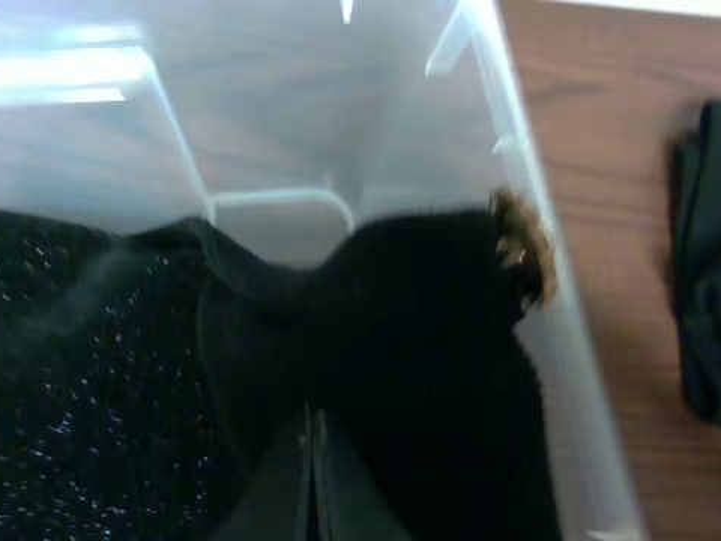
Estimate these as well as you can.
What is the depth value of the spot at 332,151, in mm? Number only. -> 261
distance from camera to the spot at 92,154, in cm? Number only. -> 23.7
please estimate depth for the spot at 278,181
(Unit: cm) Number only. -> 24.9
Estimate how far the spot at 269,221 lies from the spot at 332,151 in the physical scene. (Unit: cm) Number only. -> 5.4
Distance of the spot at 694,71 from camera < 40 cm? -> Yes.
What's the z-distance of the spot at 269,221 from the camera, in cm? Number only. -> 24.1
